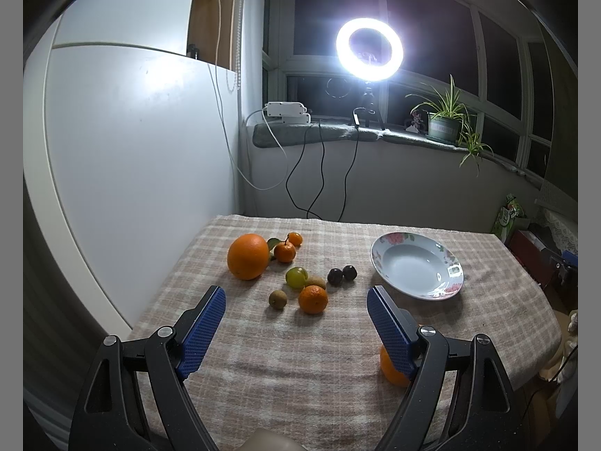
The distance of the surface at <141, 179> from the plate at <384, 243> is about 433 millimeters.
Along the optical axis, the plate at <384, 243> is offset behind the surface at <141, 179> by 109 millimeters.
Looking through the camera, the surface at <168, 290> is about 297 millimeters away.
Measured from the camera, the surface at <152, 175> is 290 millimeters away.
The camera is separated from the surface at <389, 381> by 179 millimeters.
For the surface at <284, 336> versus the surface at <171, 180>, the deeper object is the surface at <171, 180>.
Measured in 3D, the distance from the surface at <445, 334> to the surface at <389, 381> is 117 millimeters.
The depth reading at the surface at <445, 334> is 222 millimeters.
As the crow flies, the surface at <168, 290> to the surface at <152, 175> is 195 millimeters.
